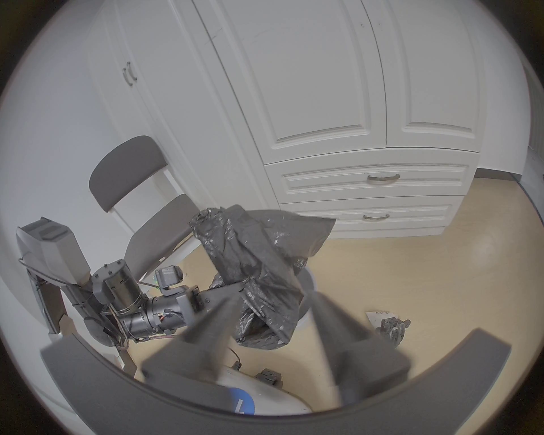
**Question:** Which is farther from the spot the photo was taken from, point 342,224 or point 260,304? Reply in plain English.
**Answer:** Point 342,224 is more distant.

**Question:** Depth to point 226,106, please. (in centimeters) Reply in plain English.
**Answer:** 37.5 cm from the camera.

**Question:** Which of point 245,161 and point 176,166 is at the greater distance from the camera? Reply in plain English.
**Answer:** Point 176,166 is deeper.

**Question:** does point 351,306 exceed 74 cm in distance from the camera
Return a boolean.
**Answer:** false

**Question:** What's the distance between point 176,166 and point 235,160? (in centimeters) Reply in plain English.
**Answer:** Around 34.9 cm, point to point.

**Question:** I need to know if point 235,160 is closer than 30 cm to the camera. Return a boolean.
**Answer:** false

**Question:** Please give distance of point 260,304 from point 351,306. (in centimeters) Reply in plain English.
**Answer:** Around 48.0 cm, point to point.

